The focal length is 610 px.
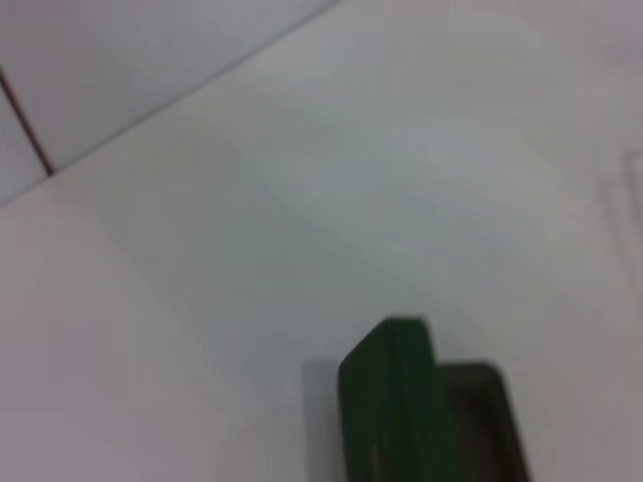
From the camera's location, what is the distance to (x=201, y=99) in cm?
39.2

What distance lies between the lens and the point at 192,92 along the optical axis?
394 mm

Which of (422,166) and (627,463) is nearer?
(627,463)

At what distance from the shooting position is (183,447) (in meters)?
0.279

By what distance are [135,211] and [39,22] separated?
107 millimetres

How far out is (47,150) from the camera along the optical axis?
0.335m

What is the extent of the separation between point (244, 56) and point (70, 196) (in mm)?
148

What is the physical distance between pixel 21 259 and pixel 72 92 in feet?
0.302

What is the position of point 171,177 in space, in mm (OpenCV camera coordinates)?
(-84, -39, 359)

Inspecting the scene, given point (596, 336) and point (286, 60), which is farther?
point (286, 60)

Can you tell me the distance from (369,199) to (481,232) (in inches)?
2.61

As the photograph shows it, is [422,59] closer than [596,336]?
No

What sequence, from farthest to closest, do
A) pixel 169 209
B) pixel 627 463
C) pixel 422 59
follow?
pixel 422 59 → pixel 169 209 → pixel 627 463

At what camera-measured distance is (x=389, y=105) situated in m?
0.396

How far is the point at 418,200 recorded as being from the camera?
0.357m

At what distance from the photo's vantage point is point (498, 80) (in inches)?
16.20

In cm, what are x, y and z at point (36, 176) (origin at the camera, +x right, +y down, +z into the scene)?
(-15.4, -3.7, 34.1)

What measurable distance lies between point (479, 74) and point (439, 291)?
0.171 metres

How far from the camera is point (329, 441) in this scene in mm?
283

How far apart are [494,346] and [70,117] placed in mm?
254

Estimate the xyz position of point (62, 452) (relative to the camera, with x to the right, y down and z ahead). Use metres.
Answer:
(-0.113, 0.093, 0.276)

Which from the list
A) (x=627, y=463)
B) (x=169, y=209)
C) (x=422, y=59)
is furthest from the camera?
(x=422, y=59)

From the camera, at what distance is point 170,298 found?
12.51 inches
